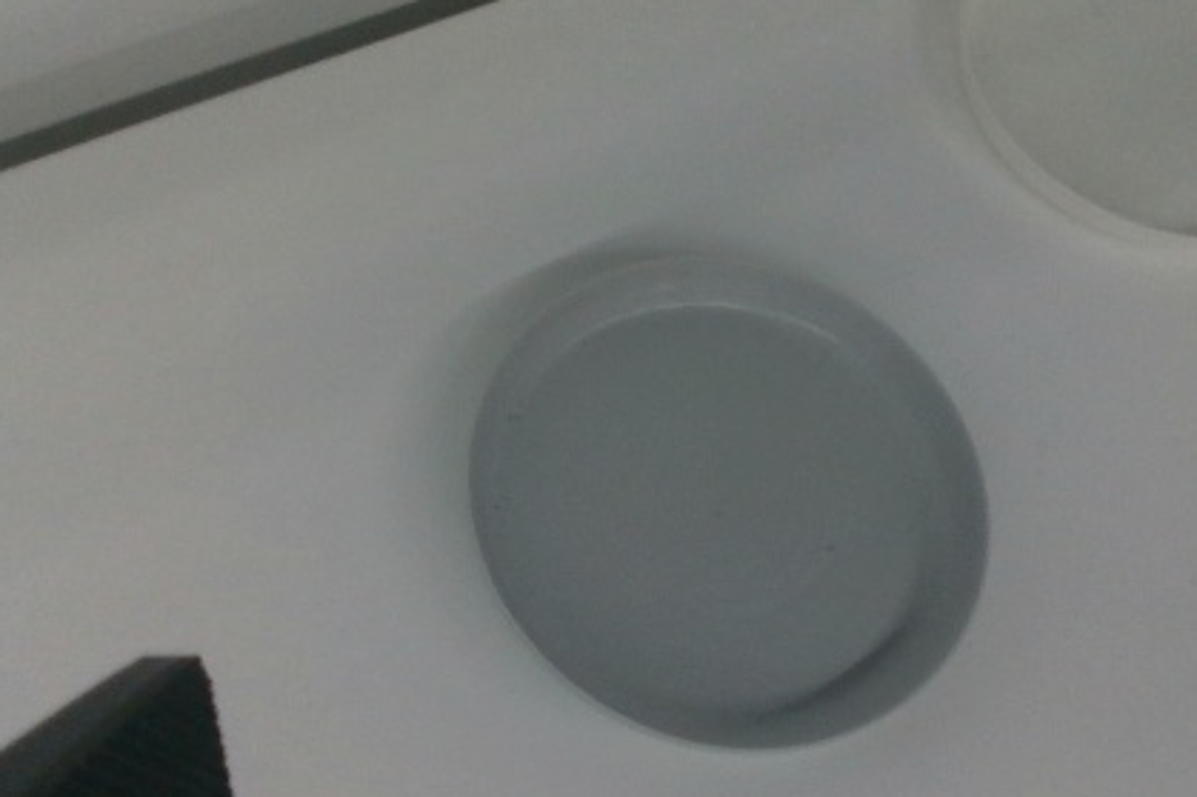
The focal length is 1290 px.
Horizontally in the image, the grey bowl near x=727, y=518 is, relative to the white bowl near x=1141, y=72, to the left.
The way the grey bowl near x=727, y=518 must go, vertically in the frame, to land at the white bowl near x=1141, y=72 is up.
